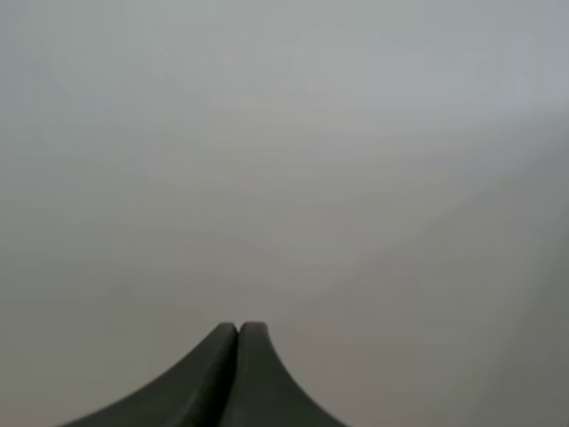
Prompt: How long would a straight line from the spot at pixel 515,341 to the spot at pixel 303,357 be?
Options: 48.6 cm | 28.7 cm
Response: 28.7 cm

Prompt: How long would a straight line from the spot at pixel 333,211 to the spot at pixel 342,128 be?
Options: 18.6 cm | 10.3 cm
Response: 10.3 cm

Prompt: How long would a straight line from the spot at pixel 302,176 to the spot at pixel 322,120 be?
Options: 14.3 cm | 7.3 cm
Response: 7.3 cm

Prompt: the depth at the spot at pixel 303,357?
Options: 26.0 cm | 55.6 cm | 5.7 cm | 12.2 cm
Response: 55.6 cm

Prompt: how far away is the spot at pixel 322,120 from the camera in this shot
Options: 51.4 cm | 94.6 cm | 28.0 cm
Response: 51.4 cm

